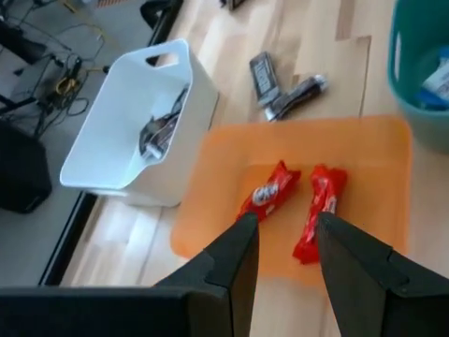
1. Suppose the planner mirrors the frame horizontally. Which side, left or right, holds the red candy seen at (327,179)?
Left.
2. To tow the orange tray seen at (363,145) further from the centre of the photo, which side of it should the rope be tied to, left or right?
Right.
